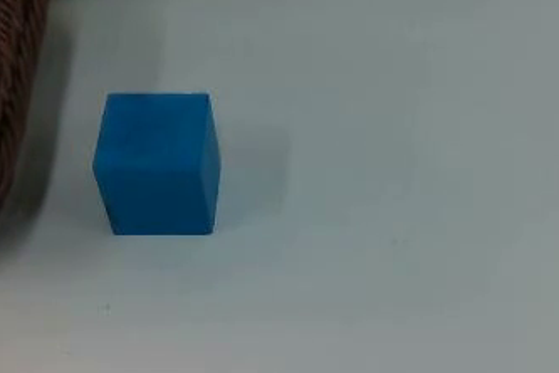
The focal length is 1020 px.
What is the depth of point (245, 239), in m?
0.498
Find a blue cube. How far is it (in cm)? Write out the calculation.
Location: (158, 153)
Edges: (156, 94), (156, 234)
Apparent size = 234 - 94 = 140 px
Actual size ≈ 6.7 cm
Depth = focal length · actual size / apparent size = 1020 · 6.7 / 140 = 48.8 cm
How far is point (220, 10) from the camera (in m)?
0.610
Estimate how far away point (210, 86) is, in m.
0.569
